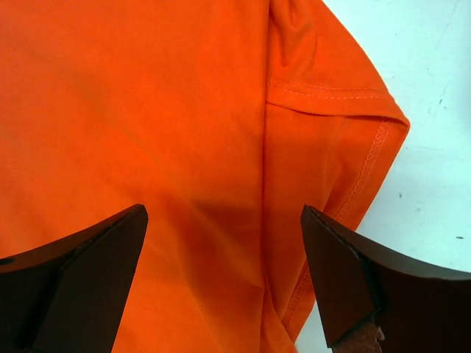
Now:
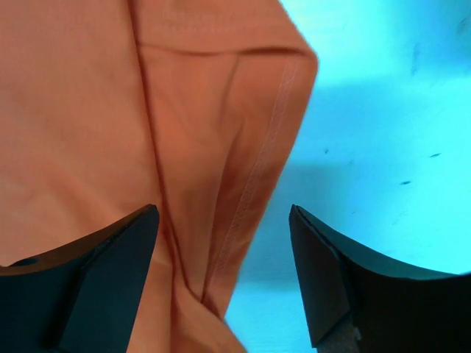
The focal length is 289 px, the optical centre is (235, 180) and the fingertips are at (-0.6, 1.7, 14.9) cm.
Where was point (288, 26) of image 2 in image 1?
[388, 99]
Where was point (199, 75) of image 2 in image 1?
[309, 129]
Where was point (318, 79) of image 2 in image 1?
[406, 140]
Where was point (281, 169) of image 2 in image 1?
[364, 212]
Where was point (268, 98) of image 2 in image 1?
[362, 153]
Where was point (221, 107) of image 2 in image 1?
[325, 158]
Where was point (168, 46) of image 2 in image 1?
[288, 107]
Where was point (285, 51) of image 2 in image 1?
[381, 118]
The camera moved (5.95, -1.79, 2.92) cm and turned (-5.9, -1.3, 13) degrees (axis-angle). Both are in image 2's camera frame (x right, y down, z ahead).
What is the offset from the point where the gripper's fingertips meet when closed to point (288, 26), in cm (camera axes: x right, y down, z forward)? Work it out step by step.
In image 1: (388, 99)
Lens distortion: small
With the camera's turn undone = (388, 99) rotated by (5.9, 1.3, -13) degrees = (376, 29)
Parallax in x = 376 − 288 = 88 px
Pixels from centre = 376 − 235 = 141 px
Depth = (focal length × move right − pixels from centre × move ahead) / parallax = (289 × 5.95 − 141 × 2.92) / 88 = (1719.55 − 411.72) / 88 = 1307.83 / 88 = 14.9 cm
Right of the camera ≈ 2.7 cm
Down from the camera ≈ -8.1 cm
From the fingertips = (right, down, depth) − fingertips = (2.7, -8.1, 14.9) − (-0.6, 1.7, 14.9) = (3.3, -9.8, 0.0) cm
Is that point where the fingertips would close? no
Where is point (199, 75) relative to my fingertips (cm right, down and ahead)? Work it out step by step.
In image 1: (309, 129)
Lens distortion: small
With the camera's turn undone = (309, 129) rotated by (5.9, 1.3, -13) degrees = (301, 81)
Parallax in x = 301 − 199 = 102 px
Pixels from centre = 301 − 235 = 66 px
Depth = (focal length × move right − pixels from centre × move ahead) / parallax = (289 × 5.95 − 66 × 2.92) / 102 = (1719.55 − 192.72) / 102 = 1526.83 / 102 = 15.0 cm
Right of the camera = (x − centre x) × depth / focal length = (199 − 235) × 15.0 / 289 = -1.9 cm
Down from the camera = (y − centre y) × depth / focal length = (75 − 180) × 15.0 / 289 = -5.4 cm
From the fingertips = (right, down, depth) − fingertips = (-1.9, -5.4, 15.0) − (-0.6, 1.7, 14.9) = (-1.3, -7.1, 0.1) cm
Is that point where the fingertips would close? no
